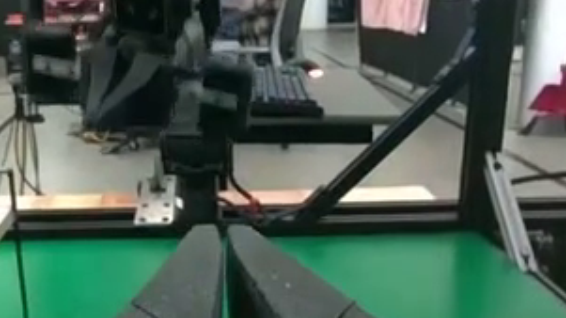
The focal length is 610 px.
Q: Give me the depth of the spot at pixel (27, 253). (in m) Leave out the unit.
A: 0.717
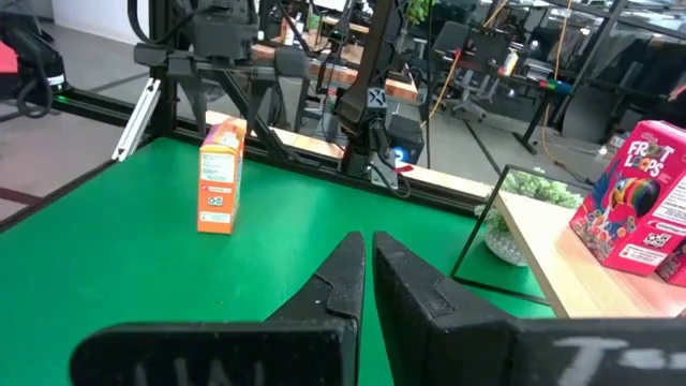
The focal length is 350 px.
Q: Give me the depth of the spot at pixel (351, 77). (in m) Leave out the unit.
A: 1.531
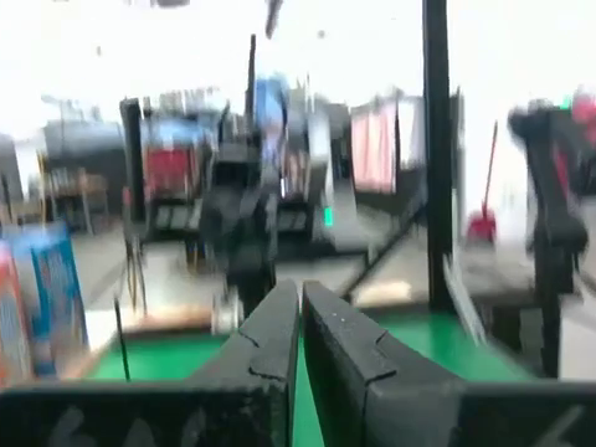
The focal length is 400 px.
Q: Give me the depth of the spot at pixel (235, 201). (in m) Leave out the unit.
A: 0.450
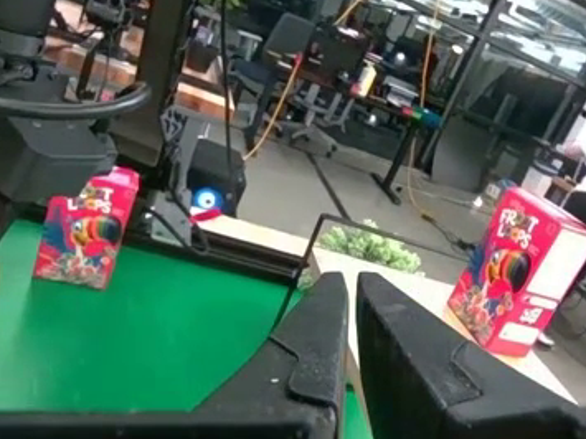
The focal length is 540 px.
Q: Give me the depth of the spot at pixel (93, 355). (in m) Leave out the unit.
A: 0.479
